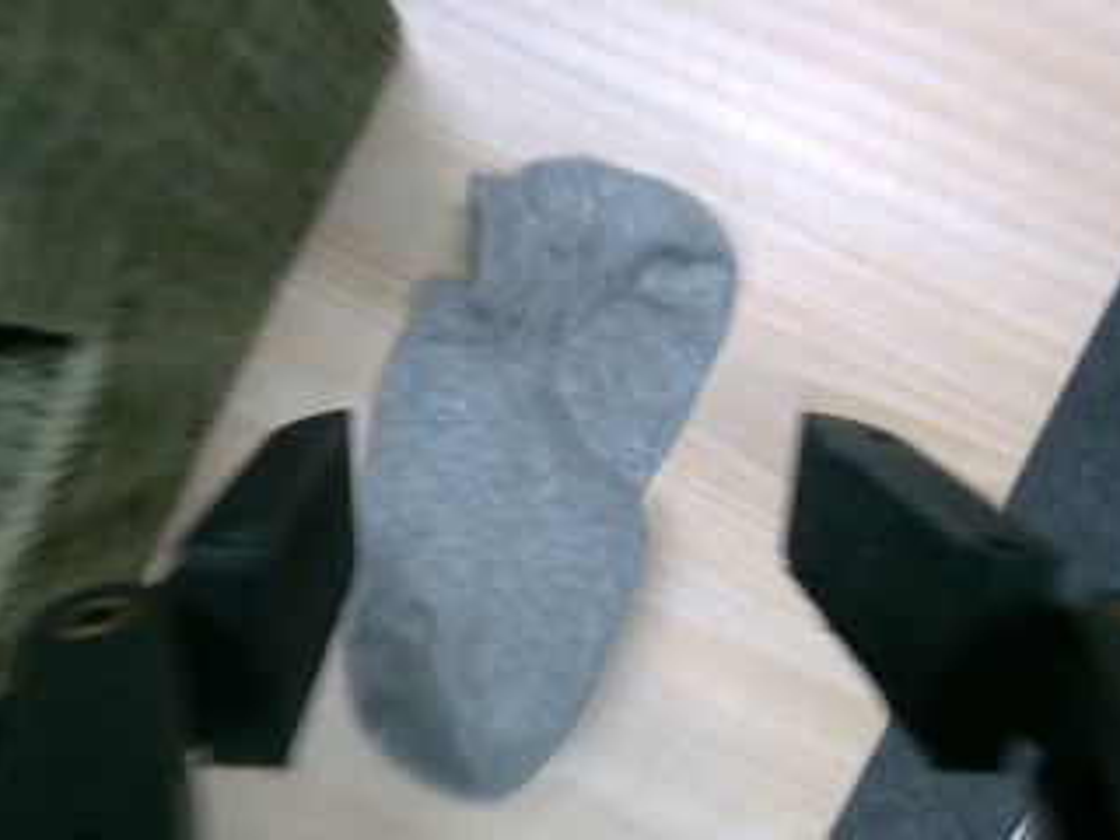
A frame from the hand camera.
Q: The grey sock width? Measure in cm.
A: 7.1 cm
